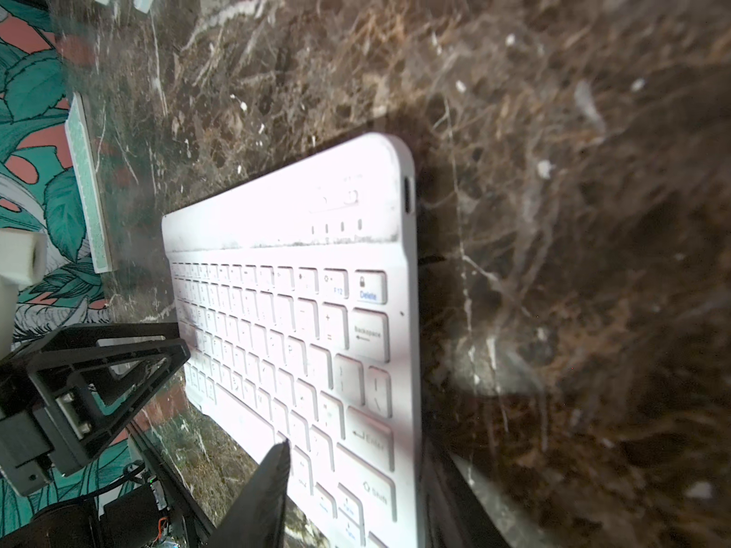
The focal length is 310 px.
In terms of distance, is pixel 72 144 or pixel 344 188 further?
pixel 72 144

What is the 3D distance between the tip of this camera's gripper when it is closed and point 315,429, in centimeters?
2.9

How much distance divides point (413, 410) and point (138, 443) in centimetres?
64.4

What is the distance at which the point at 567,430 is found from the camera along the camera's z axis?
0.077 metres

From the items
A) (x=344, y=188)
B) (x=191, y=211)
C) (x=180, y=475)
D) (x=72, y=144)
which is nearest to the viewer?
(x=344, y=188)

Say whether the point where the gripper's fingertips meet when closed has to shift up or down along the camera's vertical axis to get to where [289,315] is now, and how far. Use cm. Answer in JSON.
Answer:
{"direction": "up", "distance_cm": 3.7}

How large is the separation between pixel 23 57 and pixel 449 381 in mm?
849

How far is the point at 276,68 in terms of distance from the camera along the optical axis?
0.132m

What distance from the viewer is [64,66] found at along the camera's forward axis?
0.478 meters

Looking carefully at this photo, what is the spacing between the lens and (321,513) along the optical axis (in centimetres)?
12.2

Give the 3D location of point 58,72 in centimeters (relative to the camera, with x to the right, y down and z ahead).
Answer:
(-57.2, -35.0, 55.0)

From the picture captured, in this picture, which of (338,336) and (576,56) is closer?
(576,56)

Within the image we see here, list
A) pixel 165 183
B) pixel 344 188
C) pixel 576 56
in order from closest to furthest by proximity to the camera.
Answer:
pixel 576 56 < pixel 344 188 < pixel 165 183

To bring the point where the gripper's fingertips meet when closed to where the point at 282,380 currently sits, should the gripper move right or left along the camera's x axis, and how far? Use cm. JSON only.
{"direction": "left", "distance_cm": 3.3}

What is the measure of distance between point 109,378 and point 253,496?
20.0cm

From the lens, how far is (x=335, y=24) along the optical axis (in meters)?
0.108

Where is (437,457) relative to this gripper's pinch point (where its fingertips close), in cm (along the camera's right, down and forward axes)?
(2.4, -0.6, -1.1)

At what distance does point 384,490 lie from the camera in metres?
0.096

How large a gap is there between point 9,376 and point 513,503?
256mm

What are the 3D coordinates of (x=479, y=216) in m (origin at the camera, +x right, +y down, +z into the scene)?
(0.030, -0.014, 0.084)

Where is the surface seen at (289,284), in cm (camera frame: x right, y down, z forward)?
(-3.0, 0.4, 12.1)

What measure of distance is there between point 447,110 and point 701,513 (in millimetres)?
100

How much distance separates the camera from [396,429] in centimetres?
9.0

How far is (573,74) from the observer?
6.8 cm

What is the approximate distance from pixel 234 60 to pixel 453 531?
0.193m

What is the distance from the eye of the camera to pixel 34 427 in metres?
0.156
